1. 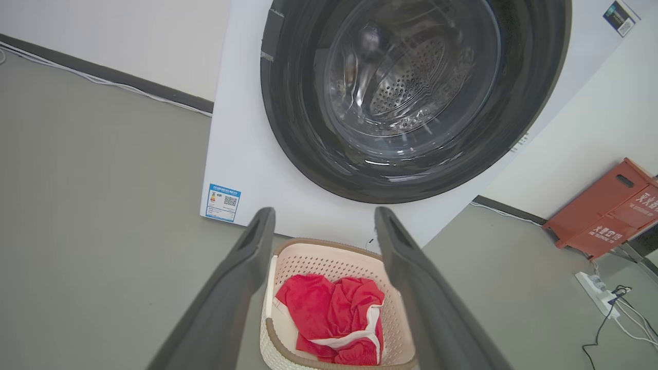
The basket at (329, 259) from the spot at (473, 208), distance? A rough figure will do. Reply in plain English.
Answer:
Between the basket at (329, 259) and the spot at (473, 208), the distance is 957 millimeters.
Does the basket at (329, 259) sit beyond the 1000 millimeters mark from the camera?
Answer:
Nope
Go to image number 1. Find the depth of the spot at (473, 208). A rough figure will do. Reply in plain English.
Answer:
Measured from the camera, the spot at (473, 208) is 1213 millimeters away.
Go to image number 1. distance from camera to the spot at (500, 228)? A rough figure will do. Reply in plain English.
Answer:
Relative to the camera, the spot at (500, 228) sits at a depth of 1175 millimeters.
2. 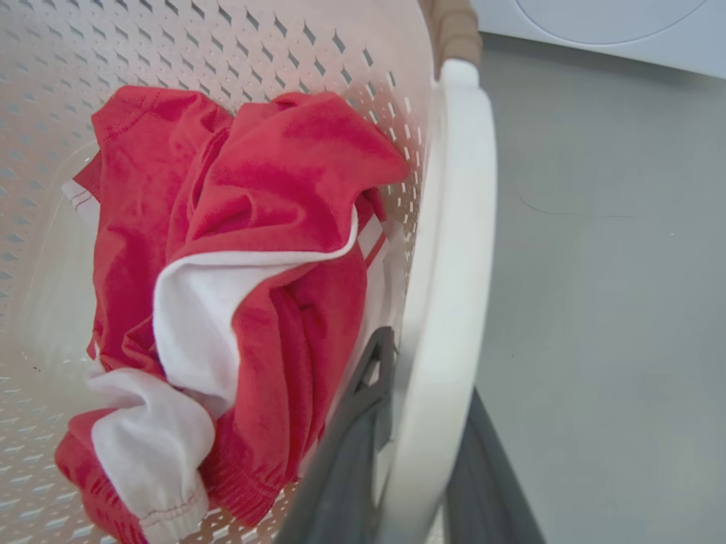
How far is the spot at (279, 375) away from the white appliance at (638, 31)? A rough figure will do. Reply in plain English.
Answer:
The distance from the spot at (279, 375) to the white appliance at (638, 31) is 252 millimeters.
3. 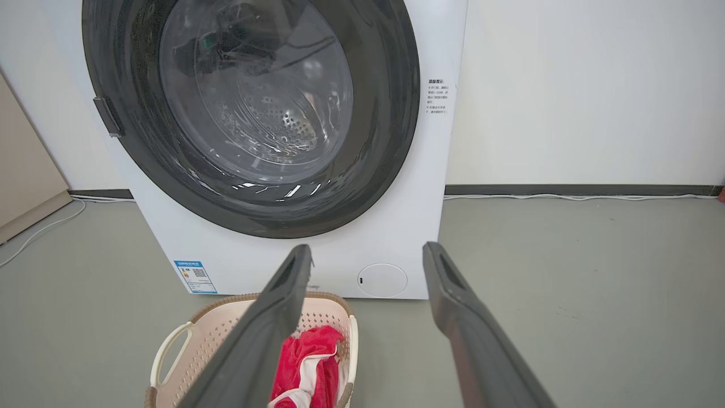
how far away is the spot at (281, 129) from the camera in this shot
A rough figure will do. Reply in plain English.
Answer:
Relative to the camera, the spot at (281, 129) sits at a depth of 486 millimeters.
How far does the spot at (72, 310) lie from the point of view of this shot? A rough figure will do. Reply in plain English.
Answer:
The spot at (72, 310) has a depth from the camera of 725 millimeters.
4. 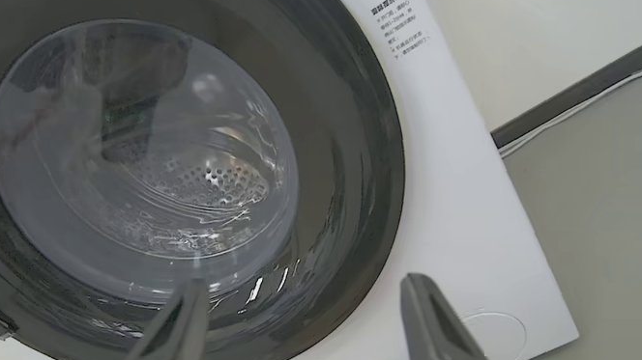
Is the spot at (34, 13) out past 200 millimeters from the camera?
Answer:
Yep
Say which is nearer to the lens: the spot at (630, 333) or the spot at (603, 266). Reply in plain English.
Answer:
Between the spot at (630, 333) and the spot at (603, 266), the one closer to the camera is the spot at (630, 333).
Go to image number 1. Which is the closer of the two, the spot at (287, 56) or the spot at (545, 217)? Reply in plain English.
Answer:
Of the spot at (287, 56) and the spot at (545, 217), the lower depth value goes to the spot at (287, 56).
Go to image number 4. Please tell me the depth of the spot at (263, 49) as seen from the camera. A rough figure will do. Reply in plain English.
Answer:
The camera sees the spot at (263, 49) at a depth of 403 millimeters.
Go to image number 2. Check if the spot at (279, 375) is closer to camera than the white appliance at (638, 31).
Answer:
Yep
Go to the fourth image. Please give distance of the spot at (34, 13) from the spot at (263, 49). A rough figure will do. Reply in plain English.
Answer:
The straight-line distance between the spot at (34, 13) and the spot at (263, 49) is 189 millimeters.
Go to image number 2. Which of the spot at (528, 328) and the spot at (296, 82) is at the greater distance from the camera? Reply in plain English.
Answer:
Given the spot at (528, 328) and the spot at (296, 82), the farther one from the lens is the spot at (528, 328).
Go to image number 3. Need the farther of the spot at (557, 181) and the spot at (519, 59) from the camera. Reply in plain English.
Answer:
Between the spot at (557, 181) and the spot at (519, 59), the greater distance from the camera belongs to the spot at (557, 181).
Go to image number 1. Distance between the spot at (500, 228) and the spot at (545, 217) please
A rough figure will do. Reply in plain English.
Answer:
Between the spot at (500, 228) and the spot at (545, 217), the distance is 456 millimeters.
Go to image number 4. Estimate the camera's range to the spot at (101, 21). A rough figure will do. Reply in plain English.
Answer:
The distance between the lens and the spot at (101, 21) is 397 millimeters.
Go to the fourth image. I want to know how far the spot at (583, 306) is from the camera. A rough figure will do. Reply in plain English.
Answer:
The spot at (583, 306) is at a depth of 633 millimeters.
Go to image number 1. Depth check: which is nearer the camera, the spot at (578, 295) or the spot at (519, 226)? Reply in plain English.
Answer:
Checking the spot at (578, 295) against the spot at (519, 226), the one with less depth is the spot at (578, 295).
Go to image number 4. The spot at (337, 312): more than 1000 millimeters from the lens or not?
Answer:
Nope
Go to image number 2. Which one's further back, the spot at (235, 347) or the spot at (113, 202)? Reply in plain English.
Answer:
Of the spot at (235, 347) and the spot at (113, 202), the more distant from the viewpoint is the spot at (113, 202).
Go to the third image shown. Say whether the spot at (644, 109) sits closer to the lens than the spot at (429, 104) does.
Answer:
Nope
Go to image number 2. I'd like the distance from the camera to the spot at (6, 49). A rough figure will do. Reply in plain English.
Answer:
The spot at (6, 49) lies at roughly 210 millimeters from the camera.
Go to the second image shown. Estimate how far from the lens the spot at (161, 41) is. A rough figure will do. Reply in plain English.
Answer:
The picture puts the spot at (161, 41) at a depth of 194 millimeters.
